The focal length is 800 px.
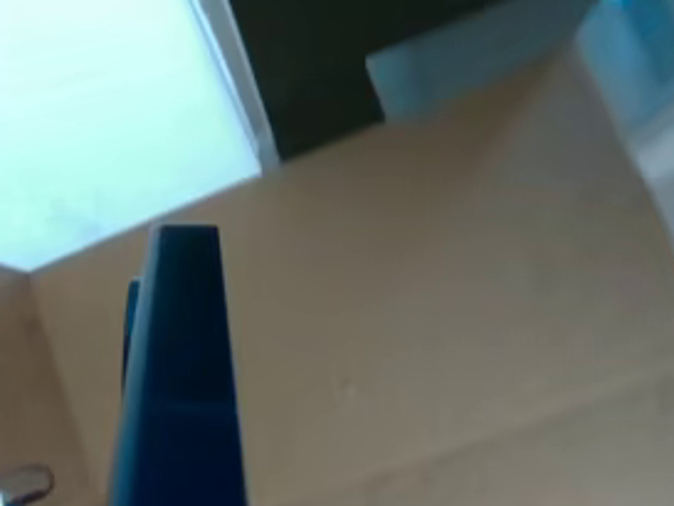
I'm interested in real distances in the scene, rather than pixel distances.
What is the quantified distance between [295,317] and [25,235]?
1.149 ft

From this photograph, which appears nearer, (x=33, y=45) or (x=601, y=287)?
(x=33, y=45)

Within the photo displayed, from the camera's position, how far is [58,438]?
0.956 m

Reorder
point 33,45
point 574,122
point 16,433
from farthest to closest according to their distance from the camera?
1. point 574,122
2. point 16,433
3. point 33,45

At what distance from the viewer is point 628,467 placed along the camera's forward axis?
98.1cm

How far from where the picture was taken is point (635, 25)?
3579 mm

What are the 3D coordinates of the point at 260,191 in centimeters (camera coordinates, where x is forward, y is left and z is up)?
(105.4, 10.3, 8.0)

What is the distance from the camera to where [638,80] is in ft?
11.583

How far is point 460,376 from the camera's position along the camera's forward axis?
3.302 feet

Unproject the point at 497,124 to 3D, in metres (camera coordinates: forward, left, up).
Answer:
(1.048, -0.187, 0.154)

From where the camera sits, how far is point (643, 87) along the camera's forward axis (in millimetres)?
3517

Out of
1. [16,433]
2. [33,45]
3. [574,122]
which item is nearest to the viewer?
[33,45]

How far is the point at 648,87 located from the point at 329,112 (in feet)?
8.942

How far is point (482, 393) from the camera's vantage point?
1.002m

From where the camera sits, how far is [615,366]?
39.29 inches

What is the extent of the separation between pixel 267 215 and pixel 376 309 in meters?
0.183

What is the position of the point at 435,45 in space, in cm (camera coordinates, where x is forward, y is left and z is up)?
(109.6, -11.9, 26.5)

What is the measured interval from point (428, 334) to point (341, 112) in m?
0.306

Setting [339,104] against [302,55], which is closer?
[302,55]

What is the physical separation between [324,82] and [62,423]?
562mm

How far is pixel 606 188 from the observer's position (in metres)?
1.028

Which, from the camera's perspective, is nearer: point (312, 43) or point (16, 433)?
point (16, 433)

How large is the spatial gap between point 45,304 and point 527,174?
0.641 meters
